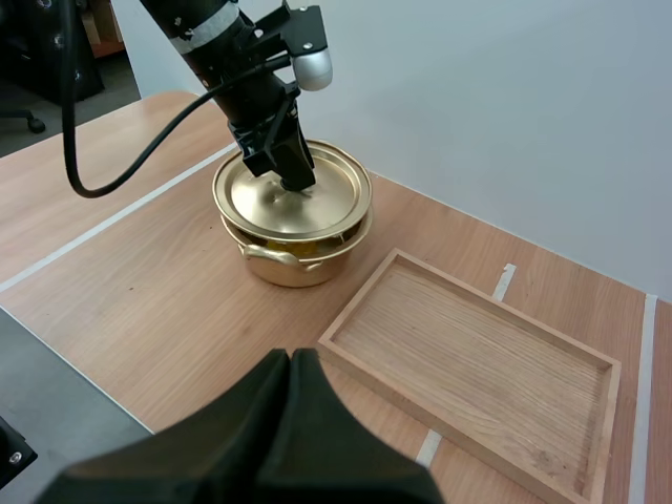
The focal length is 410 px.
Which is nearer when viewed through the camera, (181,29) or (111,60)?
(181,29)

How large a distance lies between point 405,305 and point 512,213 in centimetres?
21.2

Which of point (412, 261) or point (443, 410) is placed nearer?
point (443, 410)

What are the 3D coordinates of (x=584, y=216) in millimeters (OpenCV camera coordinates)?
(297, -48, 488)

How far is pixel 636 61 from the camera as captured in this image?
37.5 cm

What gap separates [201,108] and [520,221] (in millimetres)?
553

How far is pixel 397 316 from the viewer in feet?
1.423

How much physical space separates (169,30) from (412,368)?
0.346 m

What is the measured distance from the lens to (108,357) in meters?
0.381

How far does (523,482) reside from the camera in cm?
33.2

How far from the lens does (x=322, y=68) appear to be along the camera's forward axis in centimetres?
30.2

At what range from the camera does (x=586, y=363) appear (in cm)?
41.3

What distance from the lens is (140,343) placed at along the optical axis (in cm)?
39.3

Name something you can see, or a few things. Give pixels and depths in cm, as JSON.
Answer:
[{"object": "pot", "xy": [294, 264], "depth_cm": 38.5}]

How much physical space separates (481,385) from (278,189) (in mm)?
282

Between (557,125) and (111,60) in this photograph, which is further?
(111,60)

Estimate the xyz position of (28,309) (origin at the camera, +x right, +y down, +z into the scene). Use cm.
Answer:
(-31.4, 5.4, 40.9)

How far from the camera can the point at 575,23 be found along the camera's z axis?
0.382 metres
